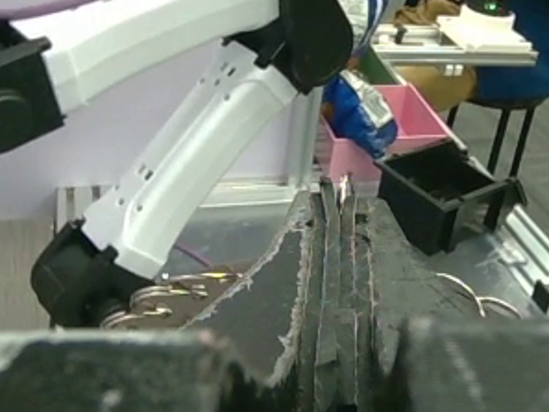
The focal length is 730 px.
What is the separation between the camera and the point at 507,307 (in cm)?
79.3

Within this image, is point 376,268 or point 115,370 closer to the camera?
point 115,370

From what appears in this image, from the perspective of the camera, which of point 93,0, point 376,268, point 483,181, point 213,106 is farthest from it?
point 483,181

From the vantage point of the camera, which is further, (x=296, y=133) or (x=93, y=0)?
(x=296, y=133)

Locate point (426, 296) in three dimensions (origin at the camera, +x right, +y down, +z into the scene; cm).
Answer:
(1.8, 1.1, 8.8)

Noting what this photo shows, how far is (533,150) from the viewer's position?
115.12 inches

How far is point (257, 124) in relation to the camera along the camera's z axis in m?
0.59

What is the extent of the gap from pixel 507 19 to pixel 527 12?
86 millimetres

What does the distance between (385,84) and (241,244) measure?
0.45m

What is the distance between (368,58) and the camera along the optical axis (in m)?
1.23

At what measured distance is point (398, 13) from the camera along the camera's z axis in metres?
1.74

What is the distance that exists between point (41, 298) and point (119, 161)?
13.21 inches

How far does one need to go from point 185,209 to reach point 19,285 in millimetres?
264

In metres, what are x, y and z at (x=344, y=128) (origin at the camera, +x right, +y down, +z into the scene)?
(0.093, -0.102, 0.945)

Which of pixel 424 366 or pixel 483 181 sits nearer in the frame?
pixel 424 366

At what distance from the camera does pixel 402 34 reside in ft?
4.80

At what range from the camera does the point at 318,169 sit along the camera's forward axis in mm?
982

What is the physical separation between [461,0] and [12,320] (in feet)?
4.48

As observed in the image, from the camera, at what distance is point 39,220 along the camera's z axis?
861mm

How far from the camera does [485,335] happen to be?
1.40 inches

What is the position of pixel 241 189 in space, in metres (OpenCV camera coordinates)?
(-0.040, -0.022, 0.928)

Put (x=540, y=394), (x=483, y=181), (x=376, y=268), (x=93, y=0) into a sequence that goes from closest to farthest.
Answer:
(x=540, y=394), (x=376, y=268), (x=93, y=0), (x=483, y=181)
